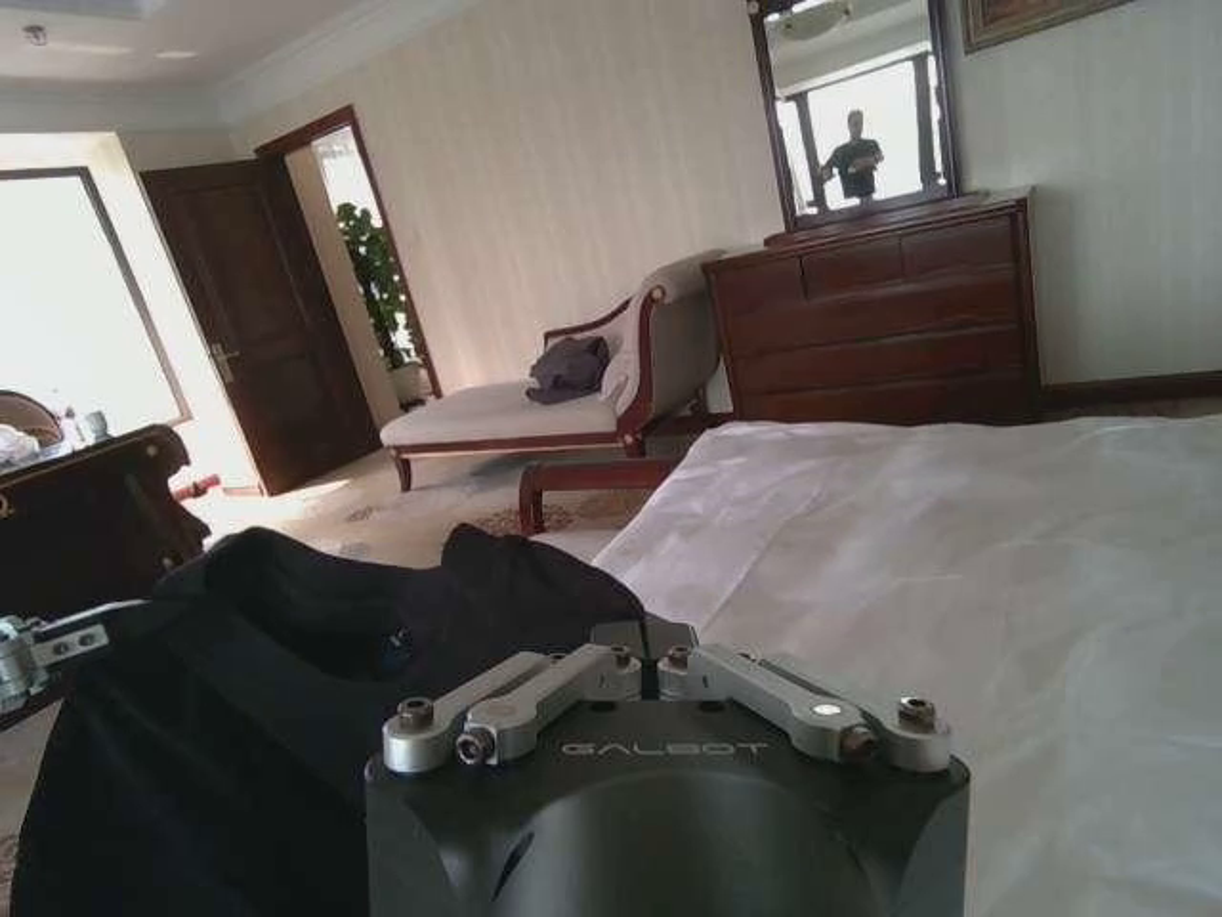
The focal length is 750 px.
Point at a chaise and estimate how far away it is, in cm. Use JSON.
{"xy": [659, 333], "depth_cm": 302.3}
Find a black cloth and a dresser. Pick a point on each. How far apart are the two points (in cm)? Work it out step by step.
Black cloth: at (569, 367), depth ≈ 350.6 cm
Dresser: at (884, 316), depth ≈ 275.6 cm
Difference across the image ≈ 120.0 cm
Depth difference = 350.6 - 275.6 = 75.0 cm
Straight-line distance = sqrt(difference across the image^2 + depth difference^2) = sqrt(120.0^2 + 75.0^2) = 141.5 cm
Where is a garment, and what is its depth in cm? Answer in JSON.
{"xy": [860, 182], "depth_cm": 304.3}
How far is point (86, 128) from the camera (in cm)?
405.1
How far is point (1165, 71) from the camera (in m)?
2.488
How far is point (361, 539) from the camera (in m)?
3.552
